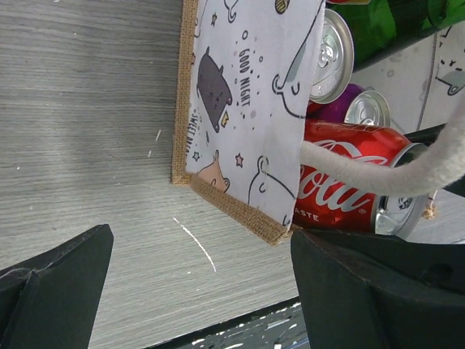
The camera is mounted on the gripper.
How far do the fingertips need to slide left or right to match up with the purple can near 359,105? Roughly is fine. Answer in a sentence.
For the fingers to line up with the purple can near 359,105, the hand should shift 4 in to the right.
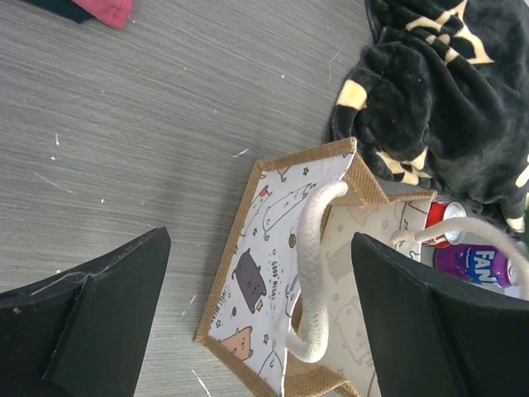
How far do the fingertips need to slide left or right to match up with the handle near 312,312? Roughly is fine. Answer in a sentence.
For the fingers to line up with the handle near 312,312, the hand should shift 1 in to the right.
